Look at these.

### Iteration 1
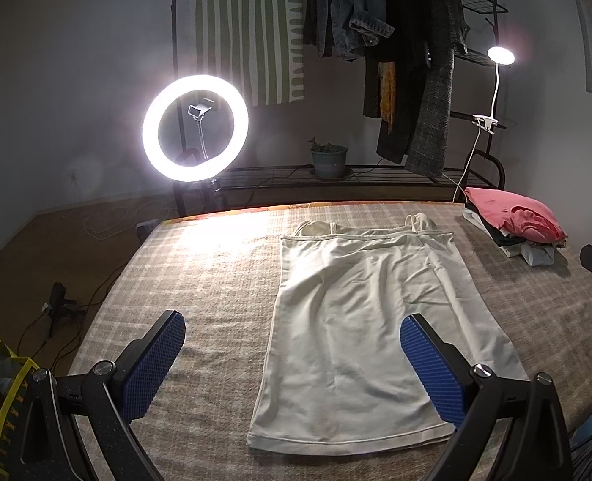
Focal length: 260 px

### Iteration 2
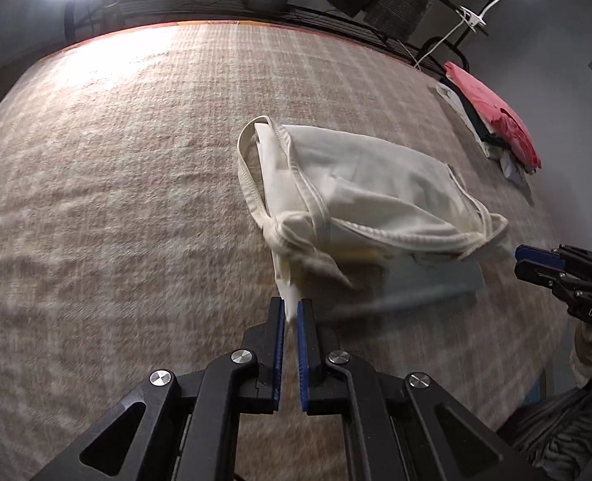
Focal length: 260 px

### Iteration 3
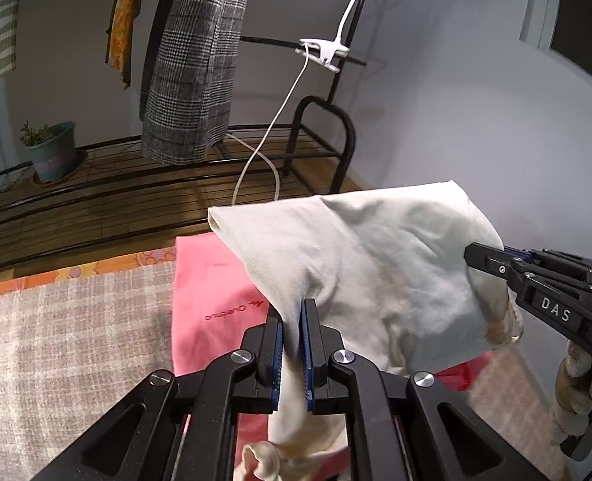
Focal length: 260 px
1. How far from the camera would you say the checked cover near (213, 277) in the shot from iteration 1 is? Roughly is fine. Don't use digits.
Seventeen inches
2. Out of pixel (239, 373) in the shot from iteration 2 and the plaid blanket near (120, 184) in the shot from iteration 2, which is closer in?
Pixel (239, 373) in the shot from iteration 2
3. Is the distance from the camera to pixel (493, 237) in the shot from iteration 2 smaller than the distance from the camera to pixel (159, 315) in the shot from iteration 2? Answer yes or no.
No
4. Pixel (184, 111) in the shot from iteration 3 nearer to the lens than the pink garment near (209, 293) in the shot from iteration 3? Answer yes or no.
No
